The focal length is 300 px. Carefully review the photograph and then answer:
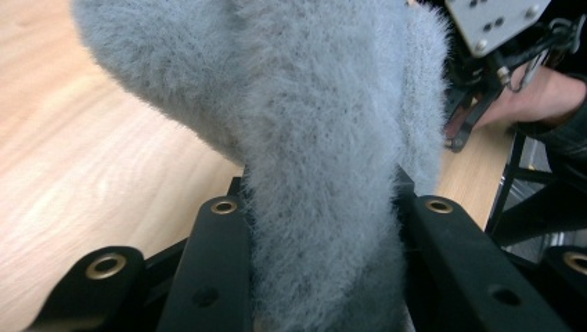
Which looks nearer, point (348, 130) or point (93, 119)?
point (348, 130)

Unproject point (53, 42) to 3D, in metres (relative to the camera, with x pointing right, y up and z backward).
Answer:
(-0.188, 0.097, -0.233)

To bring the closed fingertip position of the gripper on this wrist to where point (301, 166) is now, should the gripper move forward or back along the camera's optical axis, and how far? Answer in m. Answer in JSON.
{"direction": "back", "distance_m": 0.037}

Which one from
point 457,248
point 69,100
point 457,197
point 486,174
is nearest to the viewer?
point 457,248

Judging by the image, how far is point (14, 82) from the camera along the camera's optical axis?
0.701 feet

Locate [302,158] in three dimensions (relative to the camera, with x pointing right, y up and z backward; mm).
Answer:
(2, 2, -75)

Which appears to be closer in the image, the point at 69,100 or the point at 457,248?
the point at 457,248

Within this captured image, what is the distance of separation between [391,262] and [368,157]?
2.7cm

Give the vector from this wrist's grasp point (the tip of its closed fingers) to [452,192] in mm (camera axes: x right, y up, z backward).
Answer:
(150, -25, -191)

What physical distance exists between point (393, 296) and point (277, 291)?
0.028 meters

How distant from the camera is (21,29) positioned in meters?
0.229

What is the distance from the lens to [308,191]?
7.4 cm

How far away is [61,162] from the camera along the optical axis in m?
0.204

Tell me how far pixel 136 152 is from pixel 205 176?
5.3 cm

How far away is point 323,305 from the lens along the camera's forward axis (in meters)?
0.070

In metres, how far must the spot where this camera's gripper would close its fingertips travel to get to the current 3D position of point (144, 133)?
0.173

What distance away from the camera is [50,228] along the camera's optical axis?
188mm

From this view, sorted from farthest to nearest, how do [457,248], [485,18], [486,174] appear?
[486,174], [485,18], [457,248]

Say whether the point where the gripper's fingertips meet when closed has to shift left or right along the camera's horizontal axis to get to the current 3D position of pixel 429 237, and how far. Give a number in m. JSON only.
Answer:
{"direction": "right", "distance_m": 0.020}

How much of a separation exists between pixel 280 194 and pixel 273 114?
2.1cm

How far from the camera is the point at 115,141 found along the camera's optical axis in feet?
0.722

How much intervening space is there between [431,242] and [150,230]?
192 millimetres

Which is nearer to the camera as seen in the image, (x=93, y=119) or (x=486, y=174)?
(x=93, y=119)

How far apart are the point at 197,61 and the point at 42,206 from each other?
0.176 meters

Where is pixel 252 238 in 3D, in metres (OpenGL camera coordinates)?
(-0.010, -0.018, -0.074)

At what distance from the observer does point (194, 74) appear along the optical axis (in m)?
0.092

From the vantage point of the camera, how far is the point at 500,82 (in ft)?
0.742
